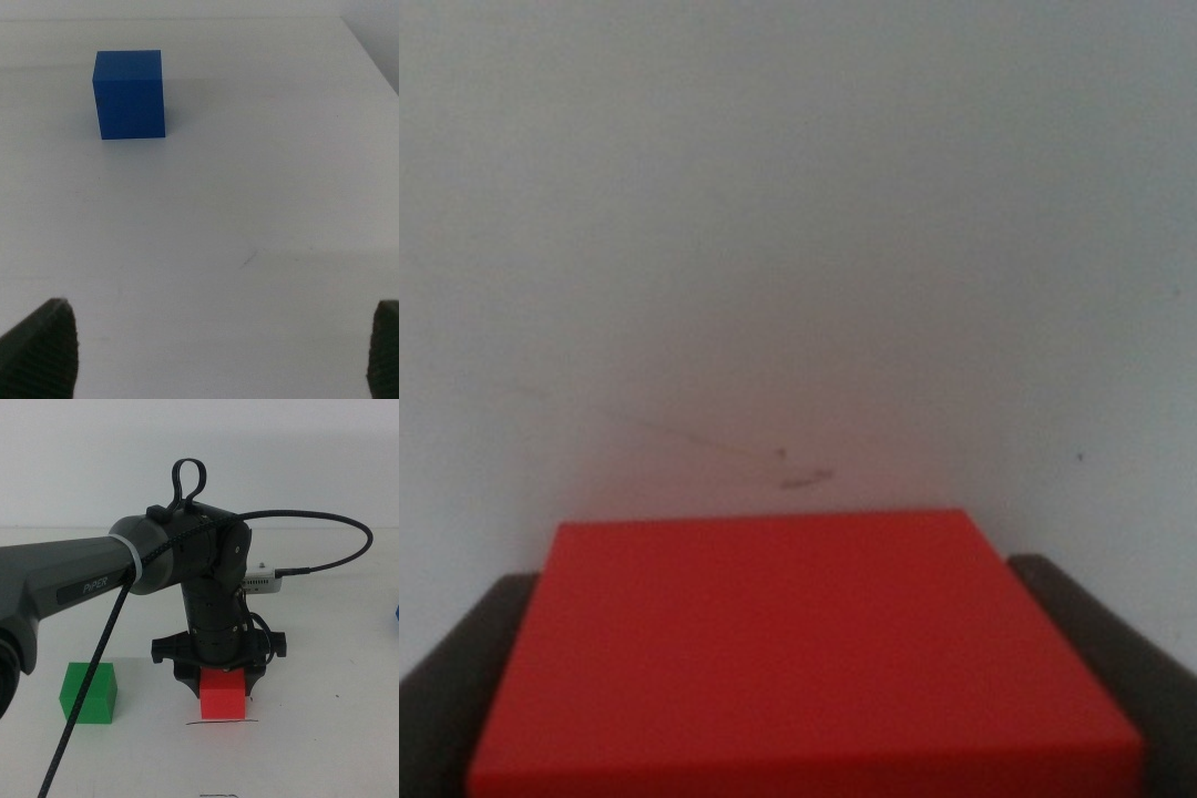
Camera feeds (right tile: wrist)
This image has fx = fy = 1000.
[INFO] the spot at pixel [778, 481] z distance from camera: 12.1 centimetres
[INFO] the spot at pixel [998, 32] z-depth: 10.5 centimetres
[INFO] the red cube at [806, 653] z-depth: 9.5 centimetres
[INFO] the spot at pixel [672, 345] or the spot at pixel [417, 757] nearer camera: the spot at pixel [417, 757]
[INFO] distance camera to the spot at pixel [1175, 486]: 12.7 centimetres
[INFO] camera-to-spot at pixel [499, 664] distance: 9.5 centimetres
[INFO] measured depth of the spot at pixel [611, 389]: 11.5 centimetres
